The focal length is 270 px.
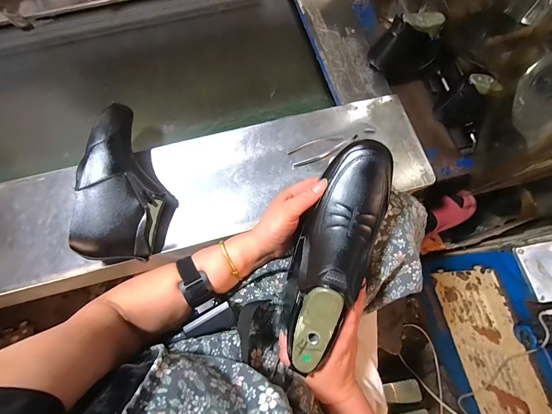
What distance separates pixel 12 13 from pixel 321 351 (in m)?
1.061

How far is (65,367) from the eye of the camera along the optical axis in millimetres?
212

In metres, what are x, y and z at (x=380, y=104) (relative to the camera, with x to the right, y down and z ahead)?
(0.235, -0.231, 0.618)

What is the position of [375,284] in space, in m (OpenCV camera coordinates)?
(0.144, 0.112, 0.397)

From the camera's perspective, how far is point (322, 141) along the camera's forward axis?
0.587m

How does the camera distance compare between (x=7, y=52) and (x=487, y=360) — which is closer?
(x=7, y=52)

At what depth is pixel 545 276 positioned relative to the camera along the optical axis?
626mm

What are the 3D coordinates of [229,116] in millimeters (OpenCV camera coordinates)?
(-107, -211, 637)

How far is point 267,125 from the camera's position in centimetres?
59.8

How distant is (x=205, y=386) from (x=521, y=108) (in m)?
0.683

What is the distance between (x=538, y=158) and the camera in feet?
1.652

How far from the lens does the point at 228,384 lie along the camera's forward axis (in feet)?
0.883

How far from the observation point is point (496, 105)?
56.9 cm

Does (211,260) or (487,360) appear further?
(487,360)

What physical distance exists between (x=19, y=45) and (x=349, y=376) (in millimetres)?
1014

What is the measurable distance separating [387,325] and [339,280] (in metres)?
0.884

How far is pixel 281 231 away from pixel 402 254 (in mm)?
180

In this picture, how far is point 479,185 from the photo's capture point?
0.633 meters

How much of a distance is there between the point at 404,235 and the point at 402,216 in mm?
31

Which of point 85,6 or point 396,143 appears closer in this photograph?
point 396,143

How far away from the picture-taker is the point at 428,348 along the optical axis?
115.9 cm

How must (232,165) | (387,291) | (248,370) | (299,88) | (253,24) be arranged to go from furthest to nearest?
(253,24)
(299,88)
(232,165)
(387,291)
(248,370)

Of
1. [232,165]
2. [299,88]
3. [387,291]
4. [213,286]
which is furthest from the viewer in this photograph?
[299,88]
